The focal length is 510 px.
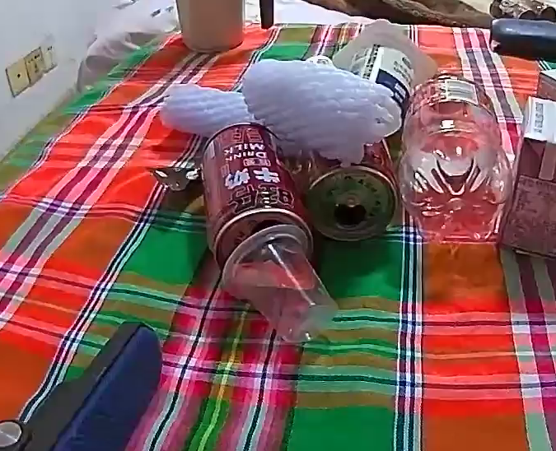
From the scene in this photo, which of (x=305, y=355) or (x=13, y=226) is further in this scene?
(x=13, y=226)

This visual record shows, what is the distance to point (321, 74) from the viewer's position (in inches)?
9.61

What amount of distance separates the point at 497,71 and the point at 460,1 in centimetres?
49.7

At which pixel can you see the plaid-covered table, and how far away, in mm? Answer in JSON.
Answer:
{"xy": [375, 427], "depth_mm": 178}

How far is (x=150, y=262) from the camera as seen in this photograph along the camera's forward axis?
0.268m

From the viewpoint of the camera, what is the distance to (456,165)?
0.239 meters

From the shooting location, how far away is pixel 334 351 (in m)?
0.208

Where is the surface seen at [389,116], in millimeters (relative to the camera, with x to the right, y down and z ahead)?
(53, -52, 235)

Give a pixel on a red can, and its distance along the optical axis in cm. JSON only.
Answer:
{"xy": [352, 197], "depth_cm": 25.3}

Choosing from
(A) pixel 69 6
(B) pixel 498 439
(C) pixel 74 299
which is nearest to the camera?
(B) pixel 498 439

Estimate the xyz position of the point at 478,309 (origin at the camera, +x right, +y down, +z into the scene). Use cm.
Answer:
(9.0, 4.0, 21.7)

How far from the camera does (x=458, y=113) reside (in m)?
0.256

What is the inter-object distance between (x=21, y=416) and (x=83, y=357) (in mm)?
42

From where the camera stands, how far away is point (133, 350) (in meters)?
0.102

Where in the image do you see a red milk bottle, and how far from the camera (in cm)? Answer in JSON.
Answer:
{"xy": [255, 213], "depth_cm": 22.0}

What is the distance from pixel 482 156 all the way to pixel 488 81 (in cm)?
19.8

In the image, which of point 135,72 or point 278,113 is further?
point 135,72

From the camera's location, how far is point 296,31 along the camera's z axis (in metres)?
0.539

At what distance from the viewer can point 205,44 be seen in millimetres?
523

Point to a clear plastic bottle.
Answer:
(453, 164)

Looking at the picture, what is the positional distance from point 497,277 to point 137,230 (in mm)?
199
